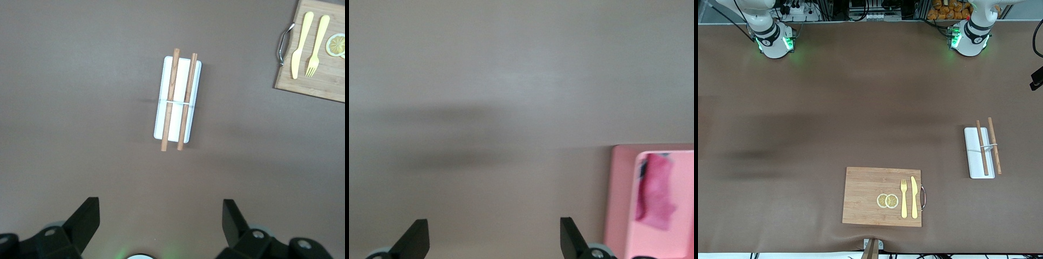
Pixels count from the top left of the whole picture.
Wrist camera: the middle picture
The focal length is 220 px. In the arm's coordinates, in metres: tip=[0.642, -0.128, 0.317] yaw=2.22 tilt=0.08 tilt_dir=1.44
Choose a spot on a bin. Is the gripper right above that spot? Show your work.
Bin: pixel (619, 202)
Spot straight below the gripper: (494, 142)
Offset right in the picture ≈ 0.266 m
Offset up in the picture ≈ -0.133 m
Picture right, in the arm's axes = (cos(yaw), sin(yaw)) = (cos(2.22), sin(2.22)) = (-0.605, 0.797)
Picture up, in the arm's axes = (-sin(yaw), cos(yaw)) = (-0.797, -0.605)
Move = offset right × picture right + offset up × picture up = 0.266 × (-0.605, 0.797) + (-0.133) × (-0.797, -0.605) = (-0.055, 0.292) m
Target = tip + move = (0.642, -0.128) + (-0.055, 0.292) = (0.587, 0.164) m
Length of the move = √((-0.055)² + 0.292²) = 0.297 m
Lined up (within 0.02 m)? 0.297 ≥ 0.02, so no
